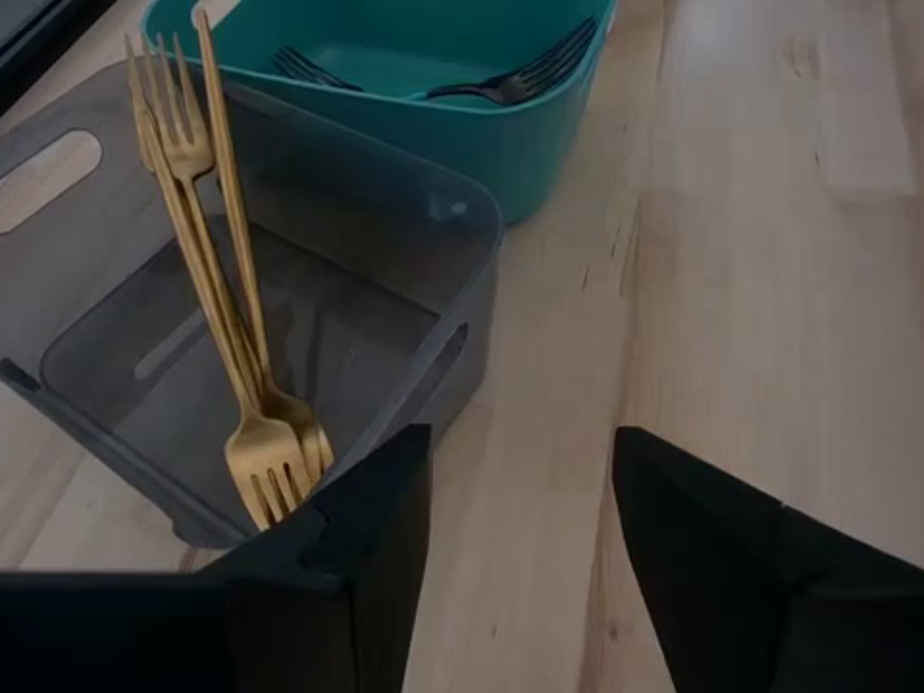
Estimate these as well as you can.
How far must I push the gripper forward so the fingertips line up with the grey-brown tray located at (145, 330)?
About 6in.
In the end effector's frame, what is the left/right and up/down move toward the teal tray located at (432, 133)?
Left by 1in, up by 2in.
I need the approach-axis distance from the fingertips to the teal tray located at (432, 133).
About 6in.
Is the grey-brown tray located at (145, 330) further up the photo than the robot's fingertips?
Yes.
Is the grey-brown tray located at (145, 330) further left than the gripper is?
Yes.
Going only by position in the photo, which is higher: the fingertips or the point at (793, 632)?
The fingertips.
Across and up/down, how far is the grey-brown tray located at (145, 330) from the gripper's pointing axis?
Left by 6in, down by 1in.
